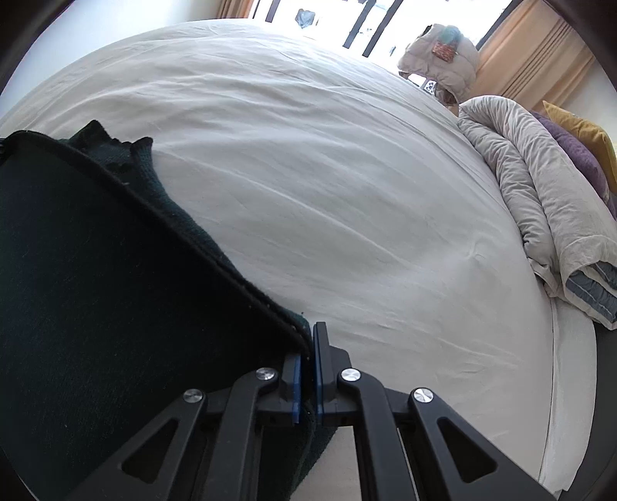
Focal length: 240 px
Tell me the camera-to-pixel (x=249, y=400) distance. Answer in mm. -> 61
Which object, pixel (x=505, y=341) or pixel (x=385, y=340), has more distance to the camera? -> pixel (x=505, y=341)
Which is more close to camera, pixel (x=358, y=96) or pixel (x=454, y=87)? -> pixel (x=358, y=96)
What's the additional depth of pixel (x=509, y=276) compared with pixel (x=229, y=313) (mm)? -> 203
